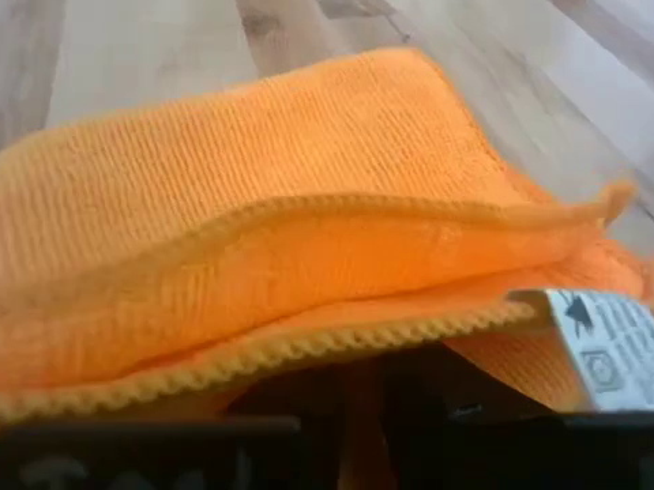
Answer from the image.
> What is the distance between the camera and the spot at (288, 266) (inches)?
About 4.4 in.
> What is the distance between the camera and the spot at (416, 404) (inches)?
About 2.9 in.
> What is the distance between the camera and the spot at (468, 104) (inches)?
About 7.5 in.
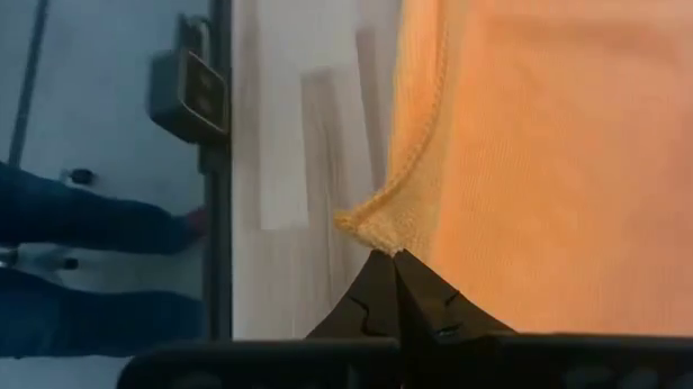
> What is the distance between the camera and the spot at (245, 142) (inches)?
About 10.4 in.
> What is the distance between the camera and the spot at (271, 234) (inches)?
About 9.4 in.
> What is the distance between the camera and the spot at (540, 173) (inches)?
About 8.1 in.
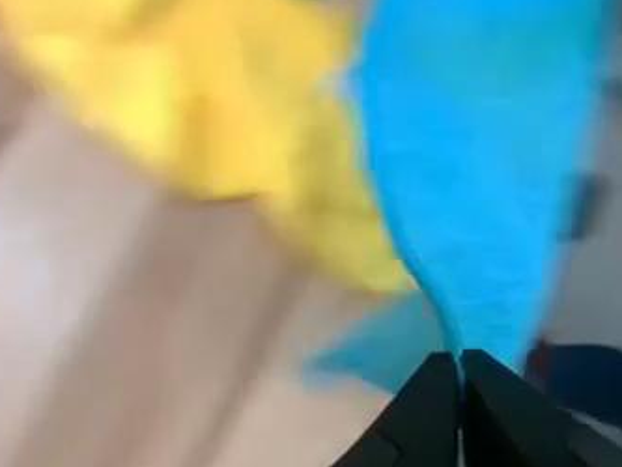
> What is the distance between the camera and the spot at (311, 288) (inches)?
About 15.8 in.
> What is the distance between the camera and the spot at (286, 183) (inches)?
About 15.3 in.
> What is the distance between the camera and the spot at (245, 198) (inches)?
About 16.0 in.
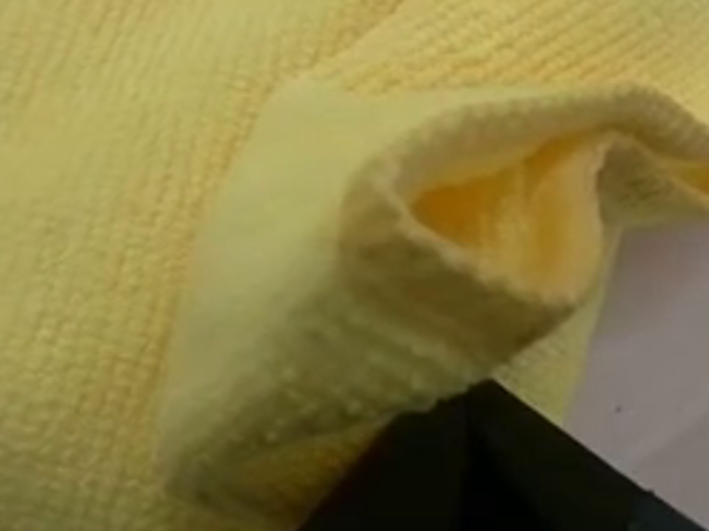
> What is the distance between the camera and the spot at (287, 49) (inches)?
About 4.5 in.
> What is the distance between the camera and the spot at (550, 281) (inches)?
About 3.7 in.
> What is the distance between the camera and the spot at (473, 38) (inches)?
About 4.2 in.
